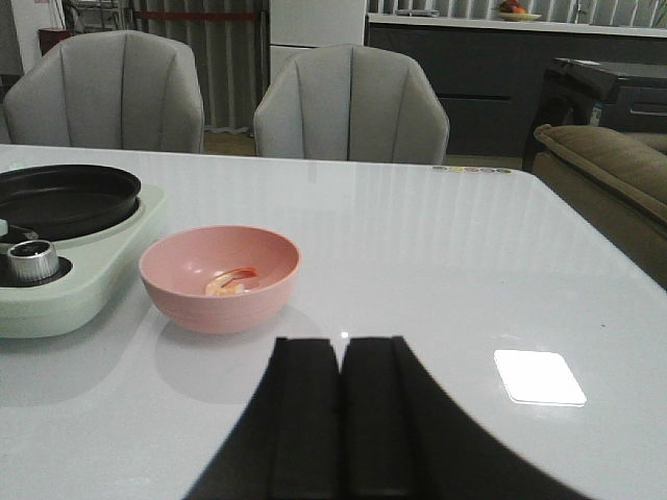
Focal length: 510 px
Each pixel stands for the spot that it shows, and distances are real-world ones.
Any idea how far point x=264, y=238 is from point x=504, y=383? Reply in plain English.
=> Around 9.6 inches, point to point.
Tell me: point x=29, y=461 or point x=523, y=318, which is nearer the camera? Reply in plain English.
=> Point x=29, y=461 is the nearer one.
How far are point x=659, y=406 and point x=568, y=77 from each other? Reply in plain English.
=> 71.5 inches
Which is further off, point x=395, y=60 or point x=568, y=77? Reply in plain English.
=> The farther one is point x=568, y=77.
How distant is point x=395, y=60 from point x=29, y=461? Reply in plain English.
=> Looks like 46.9 inches.
